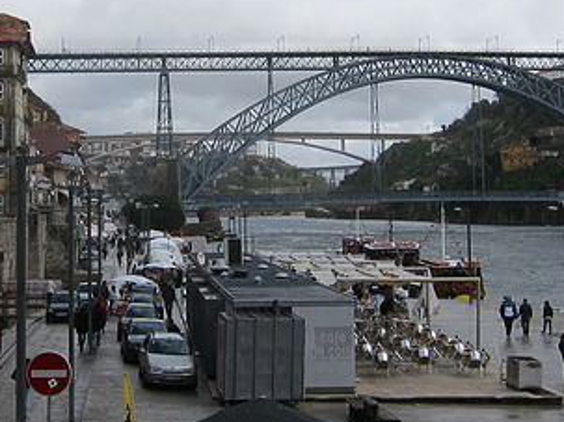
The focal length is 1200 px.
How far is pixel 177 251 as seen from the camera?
7528 centimetres

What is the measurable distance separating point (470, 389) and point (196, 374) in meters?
5.61

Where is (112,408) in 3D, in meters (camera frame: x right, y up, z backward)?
(-3.14, -3.64, -22.29)

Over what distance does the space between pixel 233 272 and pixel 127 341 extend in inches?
137

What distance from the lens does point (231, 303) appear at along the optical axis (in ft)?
73.4

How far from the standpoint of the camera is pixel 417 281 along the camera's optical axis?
34920 millimetres

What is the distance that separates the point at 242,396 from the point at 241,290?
2407 millimetres

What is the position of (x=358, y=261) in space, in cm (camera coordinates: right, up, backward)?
(266, -176, -4332)

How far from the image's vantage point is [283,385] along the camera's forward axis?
22438mm

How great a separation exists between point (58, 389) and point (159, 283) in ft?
159

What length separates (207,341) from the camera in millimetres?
26043

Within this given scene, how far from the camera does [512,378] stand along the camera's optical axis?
2560cm

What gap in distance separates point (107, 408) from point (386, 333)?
918 centimetres

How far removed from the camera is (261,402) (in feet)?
37.5

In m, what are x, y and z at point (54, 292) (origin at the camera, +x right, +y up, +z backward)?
(-8.73, -3.16, -45.87)

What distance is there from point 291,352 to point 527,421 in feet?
14.2

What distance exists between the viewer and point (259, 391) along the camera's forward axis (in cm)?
2232

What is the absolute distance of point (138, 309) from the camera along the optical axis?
39.1m
